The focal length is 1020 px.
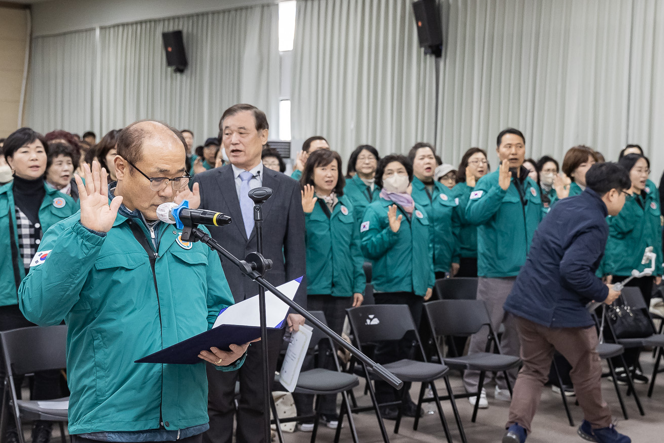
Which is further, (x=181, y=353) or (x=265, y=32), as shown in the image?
(x=265, y=32)

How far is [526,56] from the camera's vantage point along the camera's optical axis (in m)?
10.9

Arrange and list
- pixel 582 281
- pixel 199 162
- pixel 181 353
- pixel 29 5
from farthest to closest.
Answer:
pixel 29 5 > pixel 199 162 > pixel 582 281 > pixel 181 353

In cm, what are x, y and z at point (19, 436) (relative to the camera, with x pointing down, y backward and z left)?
(93, -454, 135)

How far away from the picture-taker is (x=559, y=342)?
17.0ft

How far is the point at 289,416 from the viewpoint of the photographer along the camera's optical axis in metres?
5.74

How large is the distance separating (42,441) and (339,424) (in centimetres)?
153

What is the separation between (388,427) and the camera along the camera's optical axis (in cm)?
601

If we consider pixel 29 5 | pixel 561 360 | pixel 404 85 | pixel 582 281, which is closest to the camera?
pixel 582 281

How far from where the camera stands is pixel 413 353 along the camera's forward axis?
6.35 metres

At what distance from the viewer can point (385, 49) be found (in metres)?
12.4

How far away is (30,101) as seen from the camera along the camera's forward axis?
18657 millimetres

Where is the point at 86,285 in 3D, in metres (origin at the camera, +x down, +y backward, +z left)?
(0.16, -2.58, 0.60)

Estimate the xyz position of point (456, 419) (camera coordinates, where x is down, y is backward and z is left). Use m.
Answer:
(1.14, -5.82, -0.71)

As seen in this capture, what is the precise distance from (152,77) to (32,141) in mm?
11204

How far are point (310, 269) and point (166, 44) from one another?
9946 mm

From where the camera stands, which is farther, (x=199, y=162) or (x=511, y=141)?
(x=199, y=162)

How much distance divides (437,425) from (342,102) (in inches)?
293

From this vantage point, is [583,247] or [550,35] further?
[550,35]

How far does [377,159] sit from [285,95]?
6088 mm

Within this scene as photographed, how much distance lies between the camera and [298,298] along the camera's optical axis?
140 inches

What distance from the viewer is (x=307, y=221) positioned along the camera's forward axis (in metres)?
6.03

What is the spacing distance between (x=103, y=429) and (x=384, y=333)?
10.7 ft
